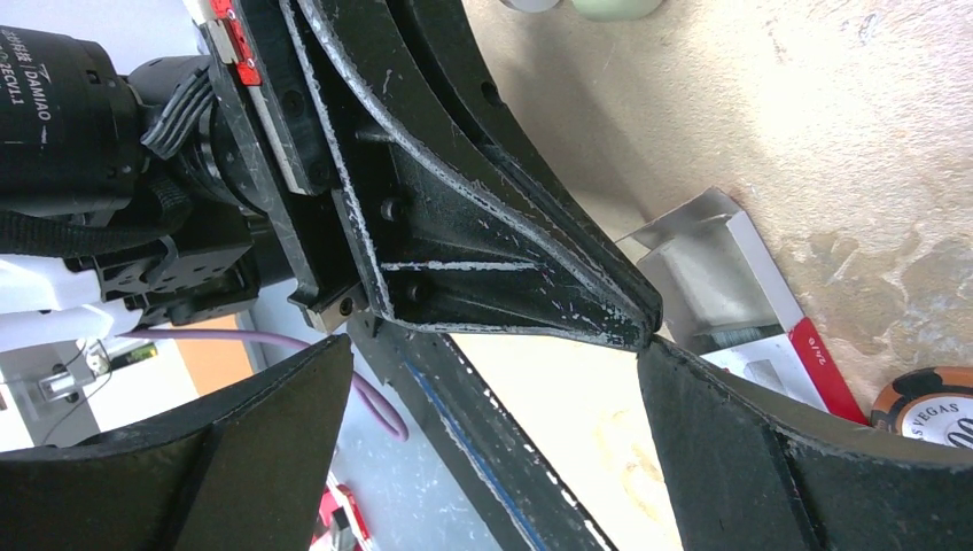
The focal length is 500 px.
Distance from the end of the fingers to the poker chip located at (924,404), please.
11.4 centimeters
